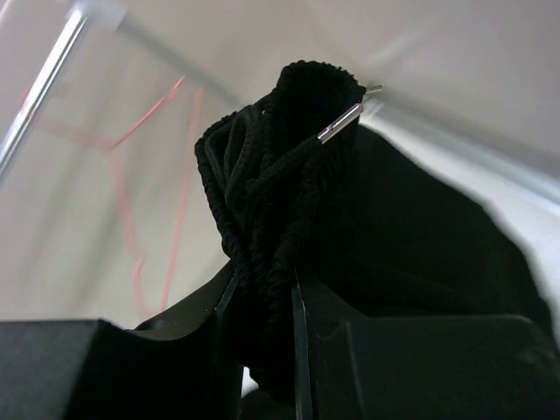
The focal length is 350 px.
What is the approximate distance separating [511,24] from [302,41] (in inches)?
15.05

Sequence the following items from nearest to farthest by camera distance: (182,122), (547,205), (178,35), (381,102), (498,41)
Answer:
(498,41)
(547,205)
(178,35)
(182,122)
(381,102)

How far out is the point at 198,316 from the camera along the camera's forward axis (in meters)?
0.079

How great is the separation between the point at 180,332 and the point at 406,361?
0.047 meters

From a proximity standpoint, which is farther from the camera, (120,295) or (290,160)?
(120,295)

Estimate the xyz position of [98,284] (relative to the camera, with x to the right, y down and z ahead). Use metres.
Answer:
(-0.385, 0.152, 0.722)

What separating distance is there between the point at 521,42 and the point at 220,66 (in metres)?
0.429

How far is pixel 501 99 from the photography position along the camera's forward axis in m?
0.418

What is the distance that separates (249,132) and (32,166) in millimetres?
531

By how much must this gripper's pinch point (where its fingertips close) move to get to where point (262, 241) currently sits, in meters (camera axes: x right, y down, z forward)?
(-0.001, -0.010, -0.035)

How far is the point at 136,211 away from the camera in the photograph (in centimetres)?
66.5

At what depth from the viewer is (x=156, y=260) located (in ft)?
2.487

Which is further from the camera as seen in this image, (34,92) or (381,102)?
(381,102)

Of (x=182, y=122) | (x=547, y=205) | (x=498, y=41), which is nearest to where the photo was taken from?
(x=498, y=41)

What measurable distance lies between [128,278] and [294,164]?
2.398 feet

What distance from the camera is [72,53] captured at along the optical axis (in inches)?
15.31

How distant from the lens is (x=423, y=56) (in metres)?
0.473

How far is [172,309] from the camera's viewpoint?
8.6 centimetres

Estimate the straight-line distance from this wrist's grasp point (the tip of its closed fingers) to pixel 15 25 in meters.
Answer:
0.397

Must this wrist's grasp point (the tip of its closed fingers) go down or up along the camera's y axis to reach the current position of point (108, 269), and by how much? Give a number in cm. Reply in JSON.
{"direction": "down", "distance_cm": 9.8}

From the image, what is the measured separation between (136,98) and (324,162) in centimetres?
51.0

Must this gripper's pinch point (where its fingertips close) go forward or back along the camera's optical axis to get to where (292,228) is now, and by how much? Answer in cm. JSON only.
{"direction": "back", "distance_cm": 3.1}

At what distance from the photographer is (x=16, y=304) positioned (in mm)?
651

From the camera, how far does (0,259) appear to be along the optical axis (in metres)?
0.589

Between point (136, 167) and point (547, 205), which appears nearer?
point (547, 205)

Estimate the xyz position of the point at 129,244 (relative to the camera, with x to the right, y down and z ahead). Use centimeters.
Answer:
(-30.9, 6.5, 70.2)

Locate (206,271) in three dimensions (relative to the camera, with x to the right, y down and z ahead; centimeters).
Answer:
(-18.4, 14.6, 85.2)
